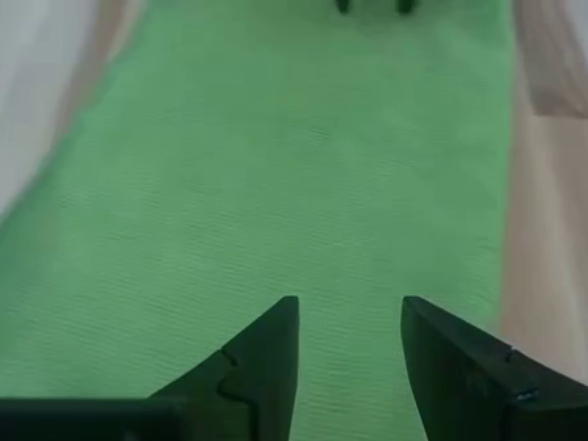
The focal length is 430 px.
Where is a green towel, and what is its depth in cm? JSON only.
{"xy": [277, 166], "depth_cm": 19.2}
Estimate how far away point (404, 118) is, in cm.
20.6
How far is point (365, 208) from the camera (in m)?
0.18
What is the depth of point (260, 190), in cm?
18.6
